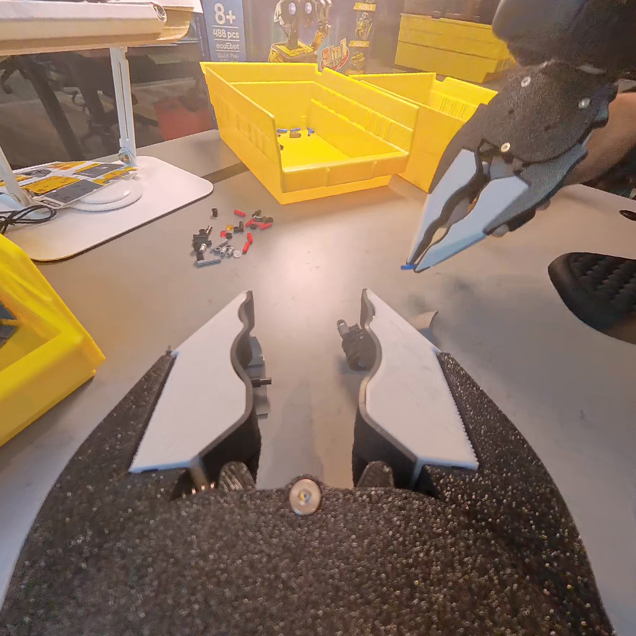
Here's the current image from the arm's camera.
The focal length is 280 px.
What's the z-distance of the spot at x=400, y=467 from the camera, in mm? About 67 mm.
Is the gap between the camera and the spot at x=375, y=113 smaller than 900 mm? Return a boolean. True
How far does the camera sit from the spot at x=157, y=7, in mm? About 270 mm.
How far away from the viewer does the spot at x=599, y=628 sit, in mm? About 41 mm.
